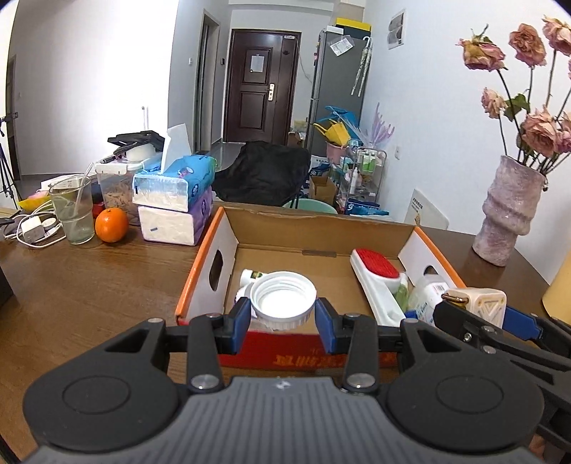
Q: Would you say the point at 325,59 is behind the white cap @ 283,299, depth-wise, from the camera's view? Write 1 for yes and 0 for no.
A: 1
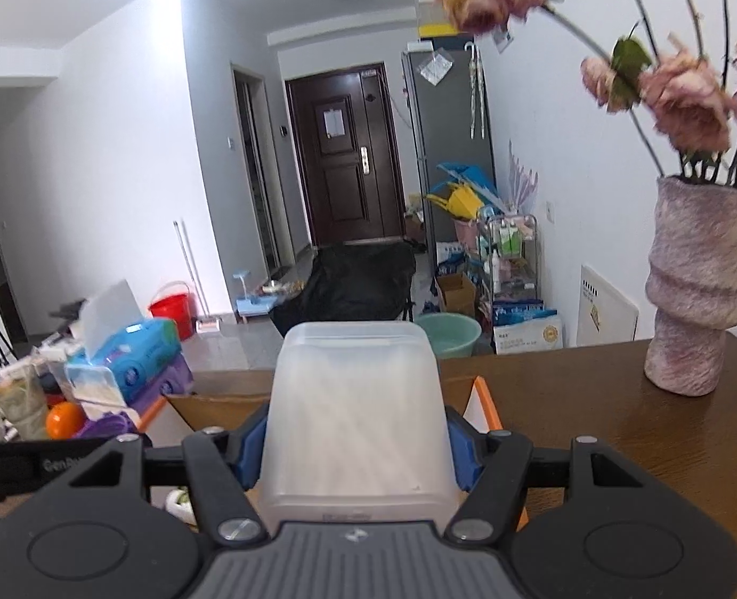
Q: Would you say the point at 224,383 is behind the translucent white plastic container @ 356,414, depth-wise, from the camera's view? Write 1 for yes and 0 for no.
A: 1
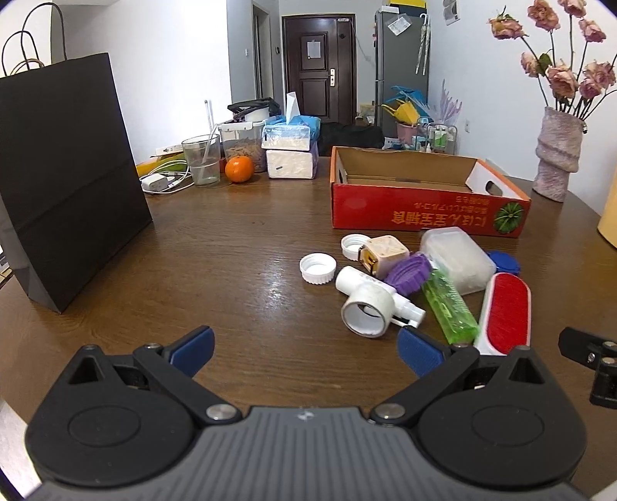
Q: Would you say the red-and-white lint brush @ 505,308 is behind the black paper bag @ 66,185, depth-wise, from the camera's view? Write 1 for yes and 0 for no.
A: 0
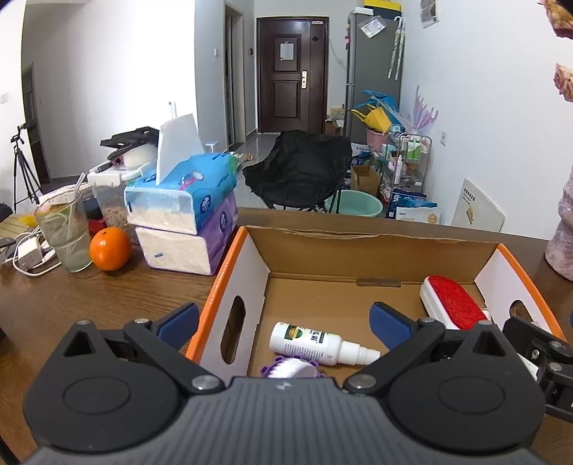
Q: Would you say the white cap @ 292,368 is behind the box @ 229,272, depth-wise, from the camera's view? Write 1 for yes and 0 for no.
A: 0
